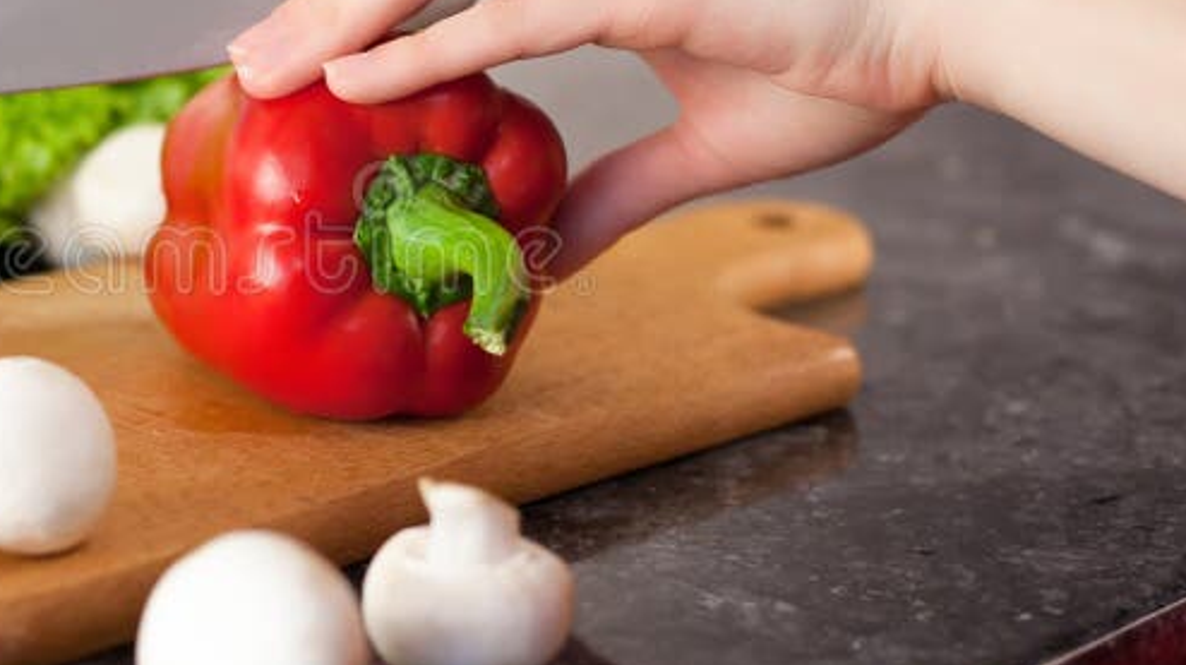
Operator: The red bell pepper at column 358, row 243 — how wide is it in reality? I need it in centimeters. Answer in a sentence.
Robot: The physical width of the red bell pepper at column 358, row 243 comes out to 8.5 cm.
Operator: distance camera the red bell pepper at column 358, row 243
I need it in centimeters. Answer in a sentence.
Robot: Measured from the camera, the red bell pepper at column 358, row 243 is 74.0 cm away.
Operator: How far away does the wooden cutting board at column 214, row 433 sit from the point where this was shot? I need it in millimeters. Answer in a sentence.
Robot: Seen from the camera, the wooden cutting board at column 214, row 433 lies at a depth of 733 mm.
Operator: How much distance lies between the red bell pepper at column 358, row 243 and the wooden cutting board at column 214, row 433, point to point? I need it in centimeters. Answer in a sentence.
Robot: The straight-line distance between the red bell pepper at column 358, row 243 and the wooden cutting board at column 214, row 433 is 5.1 cm.
